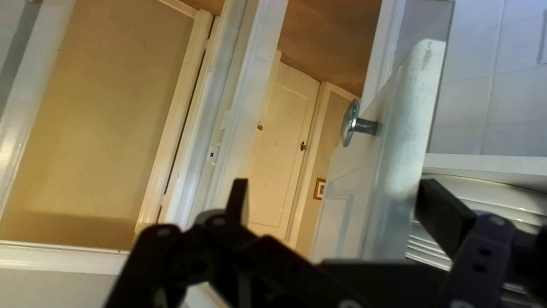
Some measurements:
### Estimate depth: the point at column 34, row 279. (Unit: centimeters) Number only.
140.4

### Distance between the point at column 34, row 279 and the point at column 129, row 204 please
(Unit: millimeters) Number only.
1311

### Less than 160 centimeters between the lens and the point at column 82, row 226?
no

